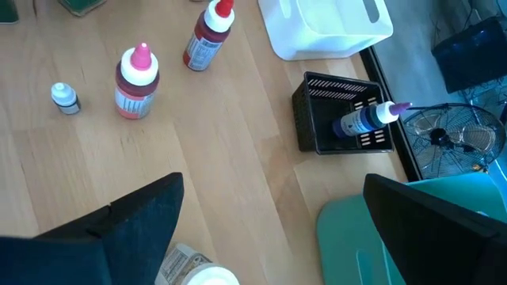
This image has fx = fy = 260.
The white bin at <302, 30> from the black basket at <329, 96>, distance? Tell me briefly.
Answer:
About 5 in.
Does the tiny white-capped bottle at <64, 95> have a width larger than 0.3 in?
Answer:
yep
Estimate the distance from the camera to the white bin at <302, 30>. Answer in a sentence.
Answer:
It's 13 in away.
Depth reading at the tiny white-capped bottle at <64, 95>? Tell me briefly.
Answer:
Roughly 9 in from the viewpoint.
